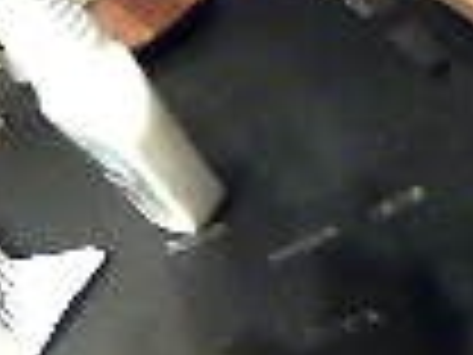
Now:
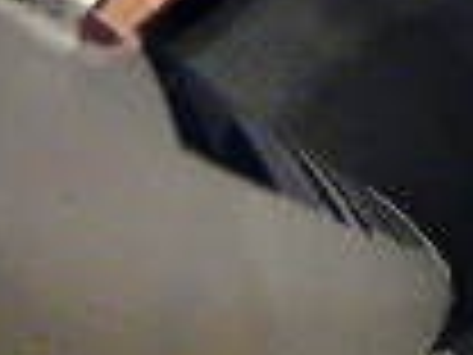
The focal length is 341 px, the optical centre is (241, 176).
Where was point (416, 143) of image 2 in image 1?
[226, 148]
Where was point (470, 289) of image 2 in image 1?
[235, 200]
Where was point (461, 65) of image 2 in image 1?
[254, 121]
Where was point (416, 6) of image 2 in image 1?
[245, 93]
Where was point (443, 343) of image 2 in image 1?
[223, 219]
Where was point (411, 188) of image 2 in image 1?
[220, 164]
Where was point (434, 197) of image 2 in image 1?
[228, 168]
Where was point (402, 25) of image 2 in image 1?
[237, 100]
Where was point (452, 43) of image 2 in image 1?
[254, 111]
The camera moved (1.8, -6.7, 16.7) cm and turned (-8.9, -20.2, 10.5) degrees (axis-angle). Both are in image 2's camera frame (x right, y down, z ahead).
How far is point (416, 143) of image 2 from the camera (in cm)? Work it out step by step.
Match in image 1: (226, 148)
Lens distortion: too large to triangulate
Estimated depth ≈ 12.1 cm
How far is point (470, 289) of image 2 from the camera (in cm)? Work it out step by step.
Match in image 1: (235, 200)
Lens distortion: too large to triangulate
Estimated depth ≈ 9.3 cm
